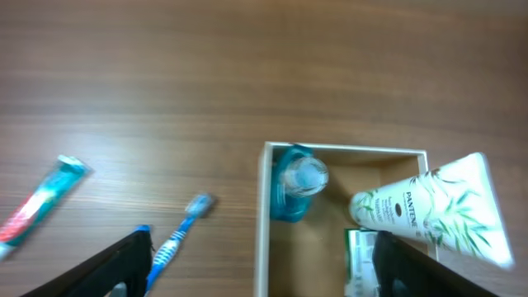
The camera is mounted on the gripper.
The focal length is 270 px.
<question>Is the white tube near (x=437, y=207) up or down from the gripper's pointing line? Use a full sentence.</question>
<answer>In the tool frame, the vertical direction toward the white tube near (x=437, y=207) is down.</answer>
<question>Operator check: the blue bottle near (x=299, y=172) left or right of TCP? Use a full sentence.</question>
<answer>In the photo, the blue bottle near (x=299, y=172) is found to the right of the gripper.</answer>
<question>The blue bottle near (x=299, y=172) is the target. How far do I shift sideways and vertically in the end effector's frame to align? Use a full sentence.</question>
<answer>To center the blue bottle near (x=299, y=172) on the tool axis, the gripper moves 0.029 meters right and 0.038 meters down.</answer>
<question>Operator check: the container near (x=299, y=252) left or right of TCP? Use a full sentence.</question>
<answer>In the photo, the container near (x=299, y=252) is found to the right of the gripper.</answer>
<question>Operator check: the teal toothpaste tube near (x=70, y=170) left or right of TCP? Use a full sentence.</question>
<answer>In the photo, the teal toothpaste tube near (x=70, y=170) is found to the left of the gripper.</answer>
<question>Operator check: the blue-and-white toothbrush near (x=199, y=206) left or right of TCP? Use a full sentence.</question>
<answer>In the photo, the blue-and-white toothbrush near (x=199, y=206) is found to the left of the gripper.</answer>
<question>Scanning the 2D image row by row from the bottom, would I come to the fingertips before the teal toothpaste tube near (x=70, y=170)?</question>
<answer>Yes.</answer>
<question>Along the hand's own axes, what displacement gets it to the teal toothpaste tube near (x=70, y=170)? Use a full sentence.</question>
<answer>The fingertips will meet the teal toothpaste tube near (x=70, y=170) after a gripper-frame move of 0.263 meters left, 0.112 meters down and 0.240 meters forward.</answer>
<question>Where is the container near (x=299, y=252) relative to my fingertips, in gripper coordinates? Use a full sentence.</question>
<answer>In the end effector's own frame, reaching the container near (x=299, y=252) takes a move of 0.049 meters right, 0.214 meters down and 0.194 meters forward.</answer>
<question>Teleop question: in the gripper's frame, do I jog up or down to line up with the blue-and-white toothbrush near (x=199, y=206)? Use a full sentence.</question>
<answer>To aim directly at the blue-and-white toothbrush near (x=199, y=206), the end effector must shift, in its own frame, down.</answer>
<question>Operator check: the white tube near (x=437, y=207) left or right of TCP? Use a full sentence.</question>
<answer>In the photo, the white tube near (x=437, y=207) is found to the right of the gripper.</answer>
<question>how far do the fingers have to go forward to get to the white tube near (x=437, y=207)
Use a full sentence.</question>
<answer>The approach depth from the fingertips to the white tube near (x=437, y=207) is about 0.103 meters.</answer>
